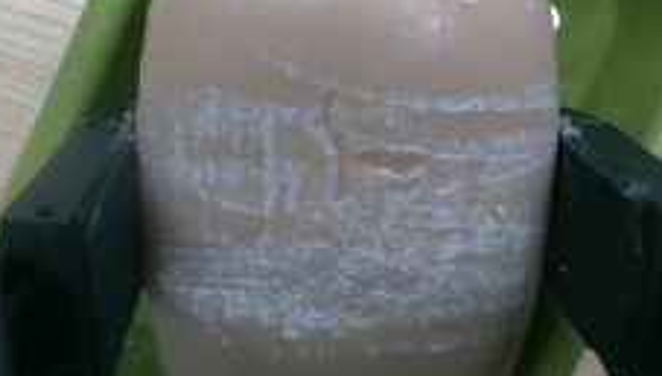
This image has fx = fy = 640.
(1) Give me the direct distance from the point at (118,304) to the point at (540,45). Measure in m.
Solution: Best guess: 0.059 m.
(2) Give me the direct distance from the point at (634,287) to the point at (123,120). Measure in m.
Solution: Best guess: 0.066 m.
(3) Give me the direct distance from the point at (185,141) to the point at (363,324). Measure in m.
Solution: Best guess: 0.031 m.
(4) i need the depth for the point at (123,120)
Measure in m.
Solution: 0.084 m from the camera.
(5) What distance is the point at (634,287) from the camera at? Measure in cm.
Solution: The camera is 7.2 cm from the point at (634,287).
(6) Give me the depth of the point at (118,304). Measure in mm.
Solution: I'd estimate 74 mm.
